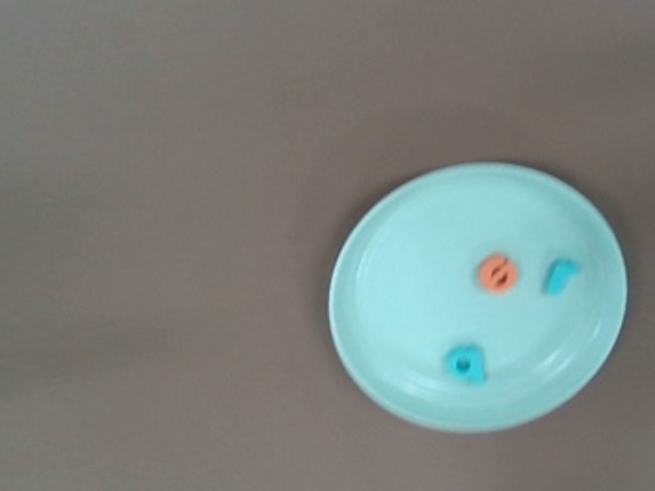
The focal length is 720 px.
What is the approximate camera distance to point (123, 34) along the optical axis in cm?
44.9

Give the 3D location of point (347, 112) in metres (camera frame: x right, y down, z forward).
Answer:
(0.013, -0.081, 0.455)

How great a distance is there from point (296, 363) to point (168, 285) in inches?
4.15

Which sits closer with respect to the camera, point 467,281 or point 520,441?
point 467,281

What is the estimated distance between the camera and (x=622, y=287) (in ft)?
1.502

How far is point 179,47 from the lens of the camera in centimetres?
44.9

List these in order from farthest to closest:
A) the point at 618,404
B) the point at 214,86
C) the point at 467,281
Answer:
the point at 618,404, the point at 467,281, the point at 214,86

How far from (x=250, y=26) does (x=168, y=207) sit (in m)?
0.128

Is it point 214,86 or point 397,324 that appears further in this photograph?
point 397,324

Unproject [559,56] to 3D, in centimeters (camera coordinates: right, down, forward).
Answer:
(13.9, -11.3, 43.0)

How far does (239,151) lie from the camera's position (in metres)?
0.470

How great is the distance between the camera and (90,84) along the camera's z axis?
46.3 cm

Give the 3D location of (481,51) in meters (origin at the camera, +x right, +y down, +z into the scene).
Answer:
(0.092, -0.116, 0.433)

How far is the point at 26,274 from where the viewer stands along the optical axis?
0.516 meters

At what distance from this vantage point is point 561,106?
1.447ft

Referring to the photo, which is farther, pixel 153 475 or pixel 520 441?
pixel 153 475

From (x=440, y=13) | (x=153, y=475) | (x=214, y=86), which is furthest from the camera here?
(x=153, y=475)

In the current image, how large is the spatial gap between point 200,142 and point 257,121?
0.039m

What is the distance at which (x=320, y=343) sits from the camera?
1.706 feet

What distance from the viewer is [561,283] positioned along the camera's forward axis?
476 mm

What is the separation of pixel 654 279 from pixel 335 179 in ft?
0.756

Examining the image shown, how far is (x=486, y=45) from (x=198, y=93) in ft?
0.577

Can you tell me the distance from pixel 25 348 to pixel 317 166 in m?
0.255
